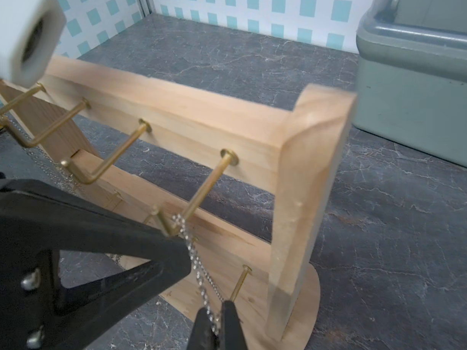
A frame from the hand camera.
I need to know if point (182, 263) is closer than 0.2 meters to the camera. yes
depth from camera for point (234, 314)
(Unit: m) ~0.086 meters
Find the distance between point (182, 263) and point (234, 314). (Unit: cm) ~4.2 centimeters
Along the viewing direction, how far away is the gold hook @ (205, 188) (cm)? ~7.8 centimeters
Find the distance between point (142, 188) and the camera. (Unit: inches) ~7.5 inches
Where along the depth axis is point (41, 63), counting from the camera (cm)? ~8.8 centimeters
